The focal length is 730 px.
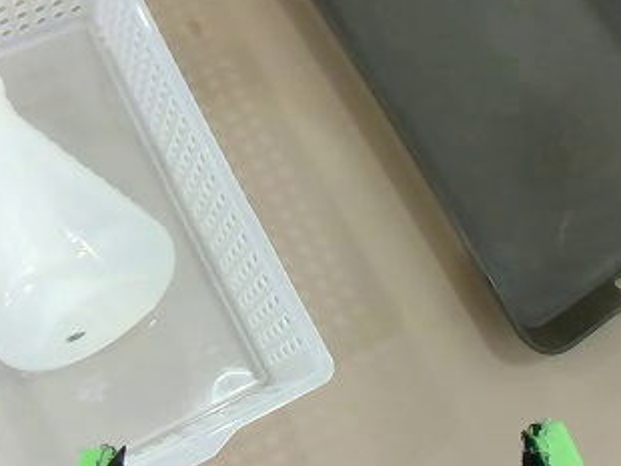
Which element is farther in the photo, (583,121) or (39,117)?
(583,121)

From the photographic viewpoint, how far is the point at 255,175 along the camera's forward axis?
17.49 inches

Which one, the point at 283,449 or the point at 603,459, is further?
the point at 603,459

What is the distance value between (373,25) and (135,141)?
19.0cm

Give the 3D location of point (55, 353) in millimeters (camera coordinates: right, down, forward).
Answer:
(-122, 57, 329)

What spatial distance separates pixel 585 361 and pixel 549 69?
22.3cm

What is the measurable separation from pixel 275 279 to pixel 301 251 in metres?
0.084

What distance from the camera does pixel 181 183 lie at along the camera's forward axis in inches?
16.29

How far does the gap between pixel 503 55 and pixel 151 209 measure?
0.285m

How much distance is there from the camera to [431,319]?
1.465ft

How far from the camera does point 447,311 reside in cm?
45.1

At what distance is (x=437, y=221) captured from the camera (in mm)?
467

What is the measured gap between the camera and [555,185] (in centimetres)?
49.9

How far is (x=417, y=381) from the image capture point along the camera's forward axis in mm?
432

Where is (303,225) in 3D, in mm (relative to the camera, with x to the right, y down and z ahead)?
(-4, -5, 442)

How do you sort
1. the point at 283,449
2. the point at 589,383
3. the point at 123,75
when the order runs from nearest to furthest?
1. the point at 283,449
2. the point at 123,75
3. the point at 589,383

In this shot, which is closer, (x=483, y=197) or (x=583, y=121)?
(x=483, y=197)

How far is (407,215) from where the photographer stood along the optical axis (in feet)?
1.518

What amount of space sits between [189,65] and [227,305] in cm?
15.8

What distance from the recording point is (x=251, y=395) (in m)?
0.403

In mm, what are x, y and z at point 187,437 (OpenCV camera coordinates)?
(-59, 97, 334)

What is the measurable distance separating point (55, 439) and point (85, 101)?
0.666 ft

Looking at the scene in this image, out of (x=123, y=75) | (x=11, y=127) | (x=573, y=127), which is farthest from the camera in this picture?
(x=573, y=127)
